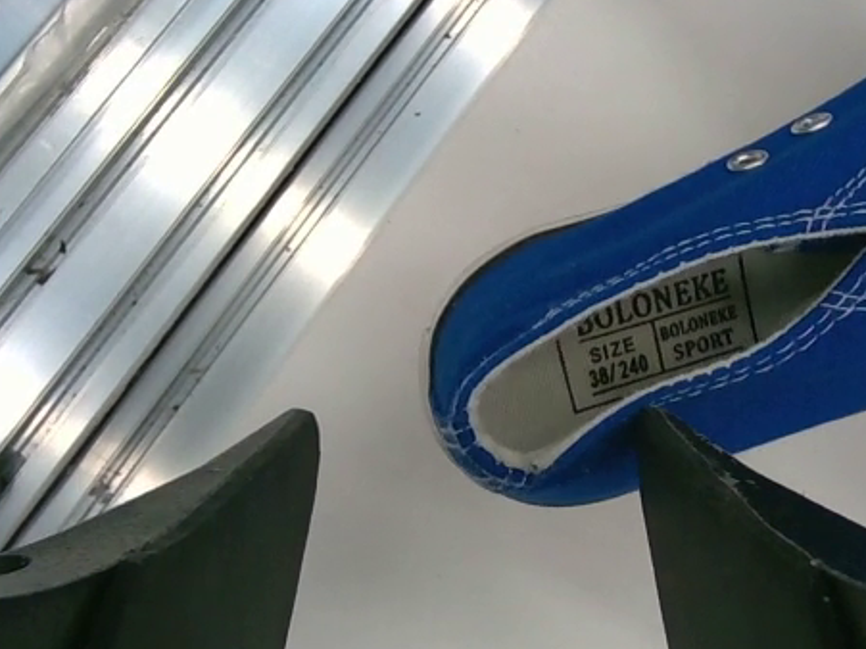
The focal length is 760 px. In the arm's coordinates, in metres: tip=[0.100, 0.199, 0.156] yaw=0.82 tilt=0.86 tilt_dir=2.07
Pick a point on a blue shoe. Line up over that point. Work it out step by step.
Blue shoe: pixel (765, 304)
Spot straight below the gripper: (470, 434)
Gap right in the image ~ 0.062 m
Gap up in the image ~ 0.027 m
Image right, in the arm's axes = (cos(yaw), sin(yaw)) = (cos(0.82), sin(0.82)) = (0.682, 0.731)
Image up, in the arm's axes = (-sin(yaw), cos(yaw)) = (-0.731, 0.682)
Move = gap right * image right + gap up * image up = 0.062 * (0.682, 0.731) + 0.027 * (-0.731, 0.682) = (0.023, 0.064) m
Target = tip + move = (0.100, 0.199) + (0.023, 0.064) = (0.123, 0.263) m
Distance to move = sqrt(0.023**2 + 0.064**2) = 0.068 m
Lined up already (within 0.02 m)? 0.068 >= 0.02, so no
